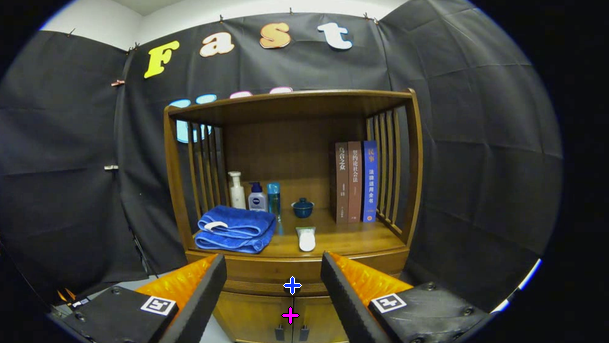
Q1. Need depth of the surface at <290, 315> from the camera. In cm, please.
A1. 40.9cm

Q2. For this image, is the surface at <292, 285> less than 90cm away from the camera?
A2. Yes

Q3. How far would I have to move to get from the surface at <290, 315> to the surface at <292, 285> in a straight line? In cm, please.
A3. 15.8cm

